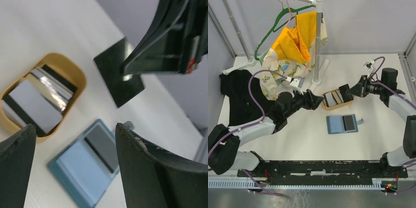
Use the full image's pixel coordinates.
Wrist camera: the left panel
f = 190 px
[request] Robot, is the black square at 118,80 under 30 centimetres from your finger tips? Return a boolean.
[reply] true
[request] How far should I advance the hand so its fingertips are level with the tray at 6,122, in centimeters? No need to be exact. Don't use digits.
[reply] eight centimetres
[request] How far should you strafe to line up with the tray at 6,122, in centimeters? No need to be exact. Don't use digits.
[reply] left by ten centimetres
